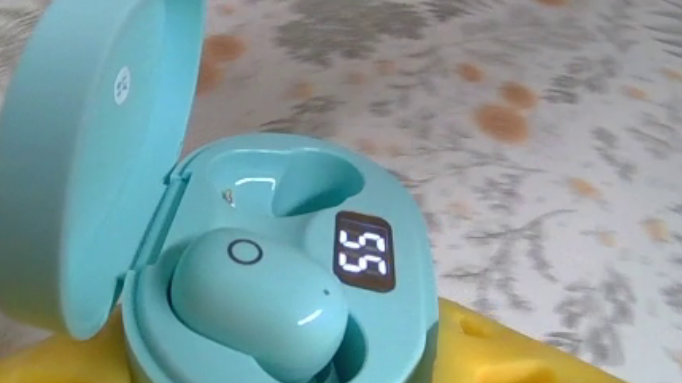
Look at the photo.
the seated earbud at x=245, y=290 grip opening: 1.4 centimetres
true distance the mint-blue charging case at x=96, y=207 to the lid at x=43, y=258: 2.0 centimetres
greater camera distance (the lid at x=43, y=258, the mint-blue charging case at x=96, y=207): The mint-blue charging case
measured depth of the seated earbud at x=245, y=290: 6.8 centimetres
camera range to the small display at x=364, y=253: 8.3 centimetres
